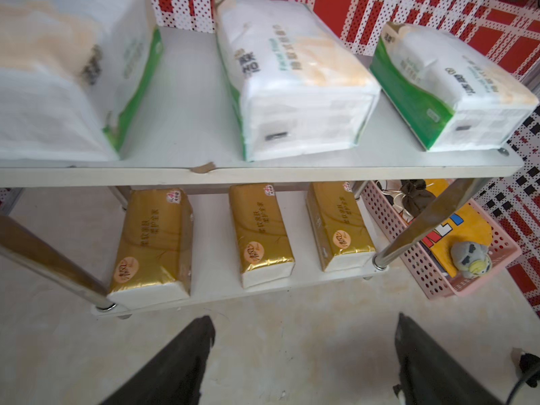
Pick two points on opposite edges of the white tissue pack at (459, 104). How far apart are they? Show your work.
Real size ≈ 15.5 cm
Edge pixels: (376, 48), (508, 138)
Size in pixels = √((508 − 376)² + (138 − 48)²) = 160 px
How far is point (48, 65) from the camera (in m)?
0.095
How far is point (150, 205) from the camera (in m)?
0.345
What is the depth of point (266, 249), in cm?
34.4
